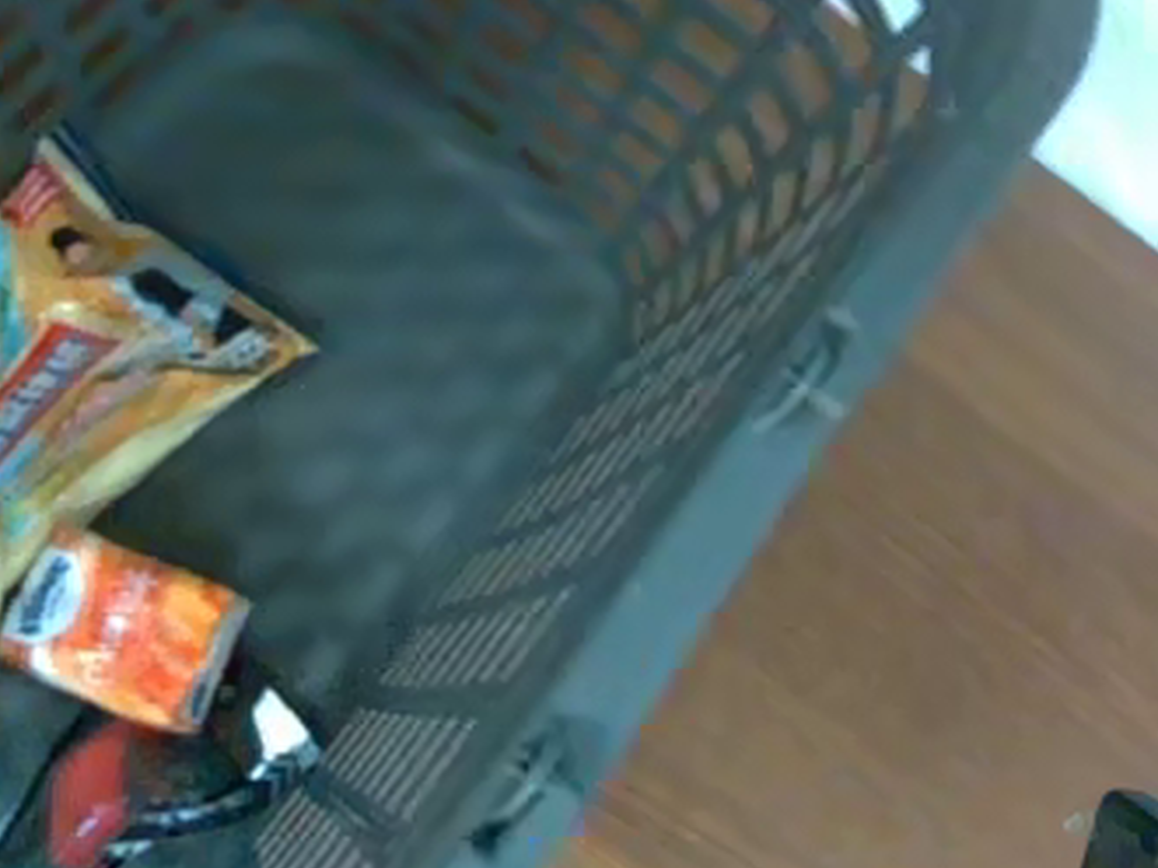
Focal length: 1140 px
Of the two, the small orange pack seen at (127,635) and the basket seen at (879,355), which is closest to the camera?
The basket
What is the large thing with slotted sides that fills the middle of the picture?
It is a dark grey plastic basket.
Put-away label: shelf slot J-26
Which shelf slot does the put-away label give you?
Slot J-26
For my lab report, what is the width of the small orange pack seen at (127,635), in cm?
5.0 cm
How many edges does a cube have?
A cube has twelve edges.
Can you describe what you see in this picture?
A dark plastic basket with slotted sides sits on a brown wood-grain surface, holding a few items including a shiny yellow-orange packet and a small orange carton.
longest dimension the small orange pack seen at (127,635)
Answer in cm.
7.2 cm
